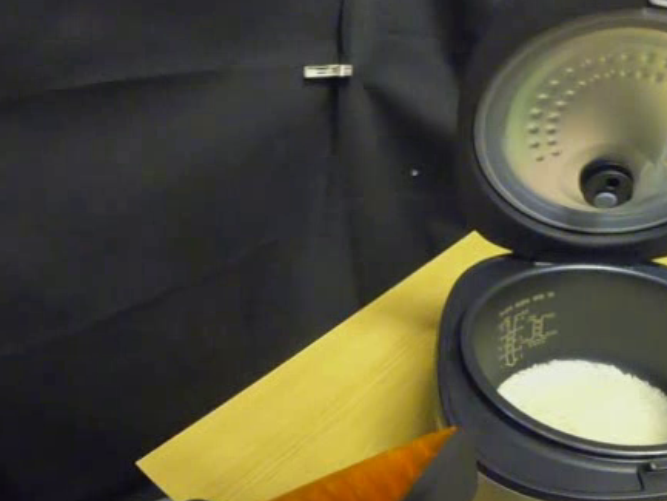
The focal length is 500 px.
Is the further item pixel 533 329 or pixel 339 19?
pixel 339 19

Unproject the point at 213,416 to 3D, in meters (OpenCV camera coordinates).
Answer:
(-0.134, 0.173, 0.447)

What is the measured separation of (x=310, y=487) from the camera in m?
0.120

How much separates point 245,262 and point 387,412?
1.943ft

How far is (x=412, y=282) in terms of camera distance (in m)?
0.653

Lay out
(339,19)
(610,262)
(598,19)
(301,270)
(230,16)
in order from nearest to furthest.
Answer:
(598,19), (610,262), (230,16), (339,19), (301,270)

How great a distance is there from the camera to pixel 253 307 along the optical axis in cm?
102.0

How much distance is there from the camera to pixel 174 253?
0.849 meters

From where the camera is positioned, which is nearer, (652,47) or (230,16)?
(652,47)

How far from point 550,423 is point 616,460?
13.6cm

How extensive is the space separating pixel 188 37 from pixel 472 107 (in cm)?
61.3

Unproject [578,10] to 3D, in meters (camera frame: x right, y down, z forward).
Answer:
(0.120, -0.152, 0.215)

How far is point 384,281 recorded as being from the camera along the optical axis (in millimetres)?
1132

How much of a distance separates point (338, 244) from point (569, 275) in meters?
0.813

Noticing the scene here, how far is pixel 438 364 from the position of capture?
11.44 inches

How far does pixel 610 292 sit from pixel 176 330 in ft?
2.505

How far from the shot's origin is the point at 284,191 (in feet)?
3.273

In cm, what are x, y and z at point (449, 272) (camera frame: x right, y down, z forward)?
(16.0, 3.4, 67.1)

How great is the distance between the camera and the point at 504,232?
37.0 cm

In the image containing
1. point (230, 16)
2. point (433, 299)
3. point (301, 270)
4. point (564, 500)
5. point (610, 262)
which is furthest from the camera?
point (301, 270)

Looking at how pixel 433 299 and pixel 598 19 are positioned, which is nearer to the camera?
pixel 598 19

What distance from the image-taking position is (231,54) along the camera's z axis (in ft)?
2.603

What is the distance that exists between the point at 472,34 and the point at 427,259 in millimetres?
531
